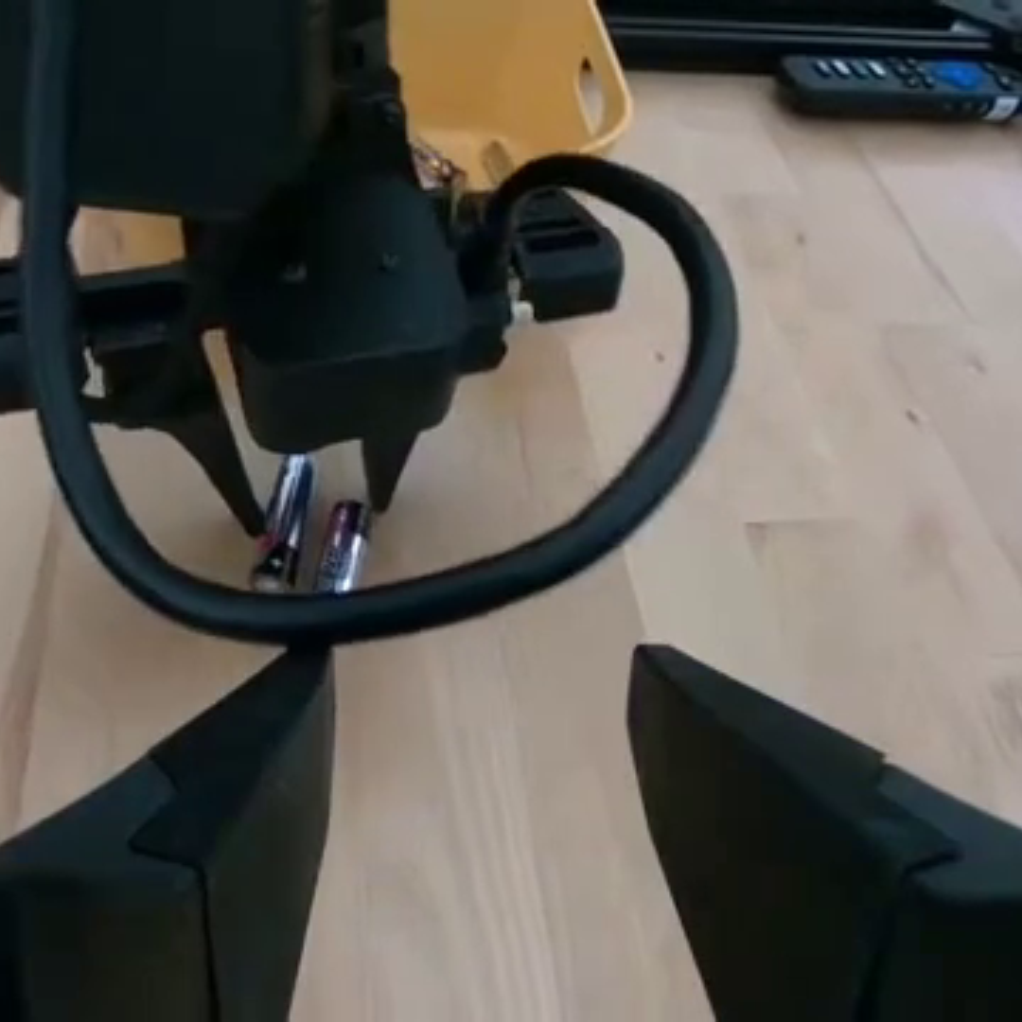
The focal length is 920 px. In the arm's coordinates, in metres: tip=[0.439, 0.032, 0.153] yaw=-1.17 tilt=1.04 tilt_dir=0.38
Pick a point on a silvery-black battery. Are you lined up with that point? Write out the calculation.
Silvery-black battery: pixel (293, 492)
Where the gripper would land if lowered straight down: (426, 981)
Error right in the image: about -0.043 m
Error up in the image: about 0.147 m
Image right, in the arm's axes = (cos(yaw), sin(yaw)) = (cos(-1.17), sin(-1.17)) = (0.390, -0.921)
Image up, in the arm's axes = (-sin(yaw), cos(yaw)) = (0.921, 0.390)
Move = error right * image right + error up * image up = -0.043 * (0.390, -0.921) + 0.147 * (0.921, 0.390) = (0.119, 0.097) m
Target = tip + move = (0.439, 0.032) + (0.119, 0.097) = (0.558, 0.129) m
Length of the move = sqrt(0.119^2 + 0.097^2) = 0.154 m
Lined up (within 0.02 m)? 0.154 >= 0.02, so no
